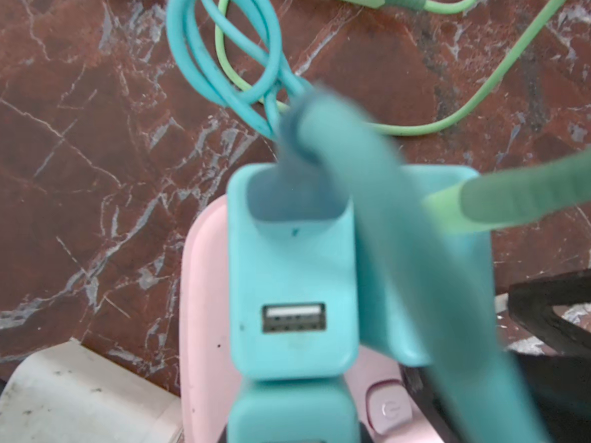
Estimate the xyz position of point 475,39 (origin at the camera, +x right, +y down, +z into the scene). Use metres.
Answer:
(0.084, -0.078, 0.162)

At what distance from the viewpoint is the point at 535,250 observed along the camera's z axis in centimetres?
15.1

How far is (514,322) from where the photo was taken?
5.75 inches

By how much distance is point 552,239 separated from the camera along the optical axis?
15.2 cm

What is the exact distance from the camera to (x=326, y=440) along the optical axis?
0.061 metres

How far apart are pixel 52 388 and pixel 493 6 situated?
0.234m

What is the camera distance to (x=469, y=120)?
15.7 cm

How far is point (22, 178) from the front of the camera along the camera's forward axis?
148 millimetres

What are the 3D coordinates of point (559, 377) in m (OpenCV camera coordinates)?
(0.051, 0.028, 0.062)

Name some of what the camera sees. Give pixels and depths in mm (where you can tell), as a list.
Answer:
- white adapter (57,440): 107 mm
- table (31,133): 151 mm
- pink socket (203,289)
- teal plug (292,420)

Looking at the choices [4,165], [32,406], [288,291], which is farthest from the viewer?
[4,165]

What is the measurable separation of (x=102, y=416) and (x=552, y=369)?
0.423ft

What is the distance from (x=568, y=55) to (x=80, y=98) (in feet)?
0.735

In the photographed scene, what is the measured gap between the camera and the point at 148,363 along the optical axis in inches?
5.52

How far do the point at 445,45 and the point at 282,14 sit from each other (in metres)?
0.076

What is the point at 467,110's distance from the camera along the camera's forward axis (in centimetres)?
15.8

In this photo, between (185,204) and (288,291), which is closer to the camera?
(288,291)

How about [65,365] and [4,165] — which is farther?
[4,165]
